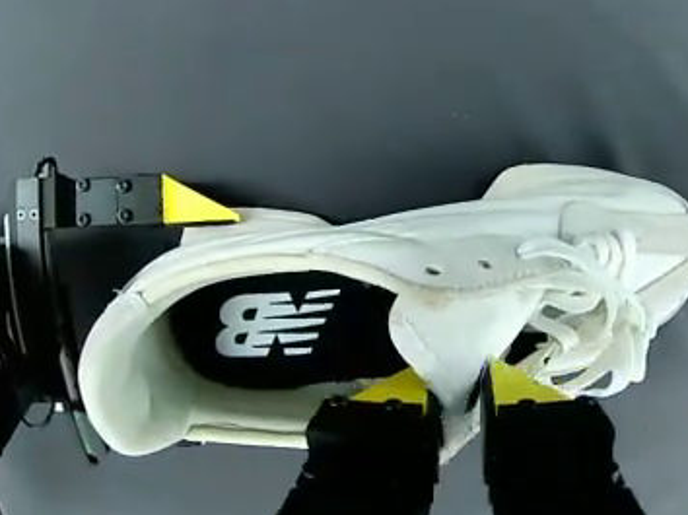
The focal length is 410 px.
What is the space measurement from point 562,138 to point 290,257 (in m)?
0.165

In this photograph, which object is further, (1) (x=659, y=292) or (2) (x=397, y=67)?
(2) (x=397, y=67)

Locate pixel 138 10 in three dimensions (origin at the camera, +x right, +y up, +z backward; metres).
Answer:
(-0.132, 0.132, -0.186)

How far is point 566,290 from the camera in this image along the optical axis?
0.366 ft

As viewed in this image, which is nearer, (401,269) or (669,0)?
(401,269)

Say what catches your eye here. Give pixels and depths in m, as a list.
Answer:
- dark insole (278, 321): 0.176 m
- shoe tongue (446, 337): 0.104 m

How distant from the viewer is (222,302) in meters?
0.174

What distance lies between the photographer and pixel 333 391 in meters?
0.177

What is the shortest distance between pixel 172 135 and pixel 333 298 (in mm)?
122

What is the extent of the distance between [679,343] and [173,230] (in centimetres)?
33.3

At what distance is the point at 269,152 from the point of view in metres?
0.199

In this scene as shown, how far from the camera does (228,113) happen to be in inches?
7.73

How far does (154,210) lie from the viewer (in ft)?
0.521

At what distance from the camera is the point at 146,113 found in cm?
19.7

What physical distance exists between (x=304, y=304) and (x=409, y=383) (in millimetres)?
79

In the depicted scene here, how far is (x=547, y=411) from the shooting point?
0.252 feet

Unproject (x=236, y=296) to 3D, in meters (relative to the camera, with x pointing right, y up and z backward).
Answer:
(-0.048, -0.017, -0.174)

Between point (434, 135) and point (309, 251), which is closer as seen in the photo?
point (309, 251)
